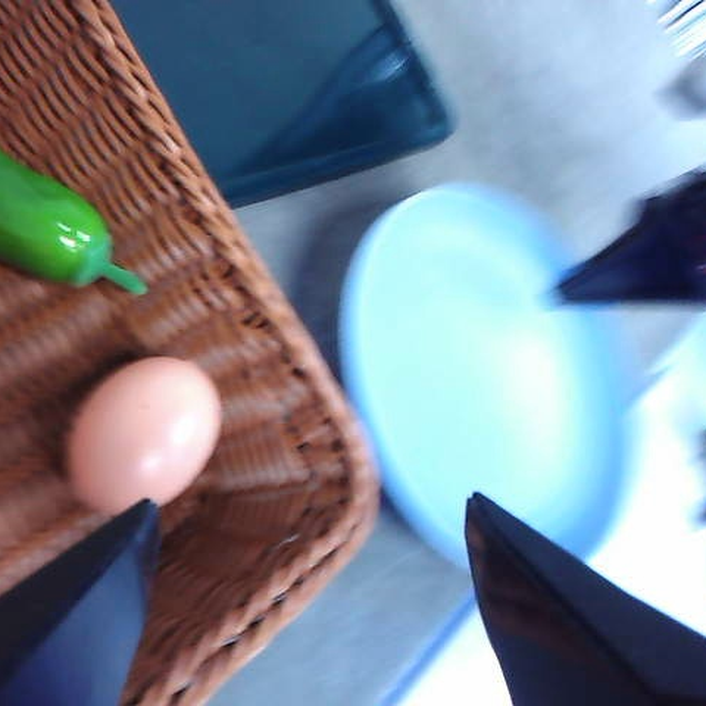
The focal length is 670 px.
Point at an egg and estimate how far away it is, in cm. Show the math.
Position in the image: (144, 433)
Edges: (69, 435), (218, 435)
Apparent size = 218 - 69 = 149 px
Real size: about 4.7 cm
Distance from the camera = focal length * real size / apparent size = 670 * 4.7 / 149 = 21.1 cm
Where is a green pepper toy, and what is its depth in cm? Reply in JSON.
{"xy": [19, 216], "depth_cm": 21.7}
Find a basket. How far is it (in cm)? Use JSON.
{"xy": [46, 80], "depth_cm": 24.7}
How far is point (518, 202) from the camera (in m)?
0.48
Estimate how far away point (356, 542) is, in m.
0.23
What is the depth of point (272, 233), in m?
0.34
